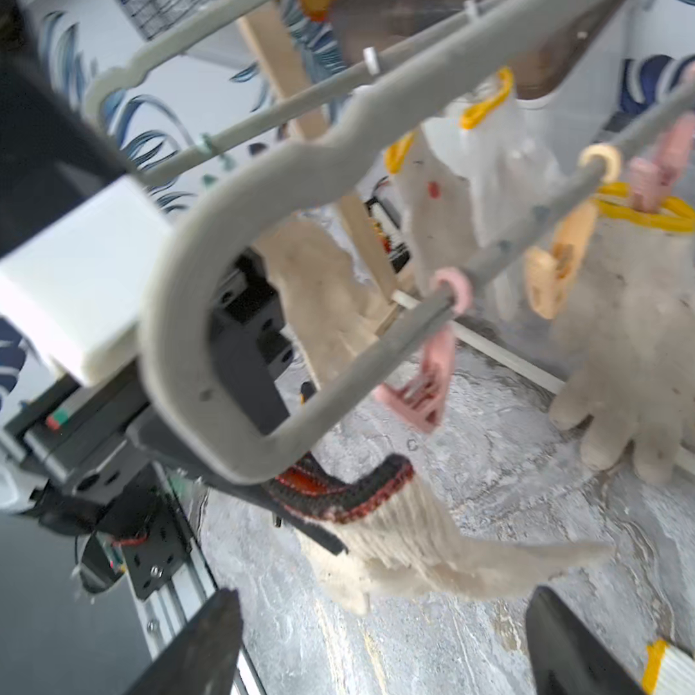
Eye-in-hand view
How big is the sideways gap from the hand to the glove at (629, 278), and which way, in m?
0.149m to the right or so.
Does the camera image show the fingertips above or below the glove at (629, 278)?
In the camera image, the fingertips are below the glove at (629, 278).
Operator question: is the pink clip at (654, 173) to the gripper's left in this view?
Nope.
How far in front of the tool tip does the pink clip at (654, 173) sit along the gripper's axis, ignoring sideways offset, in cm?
Approximately 16.1cm.
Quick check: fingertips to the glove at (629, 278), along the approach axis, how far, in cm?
Still 20.0cm.
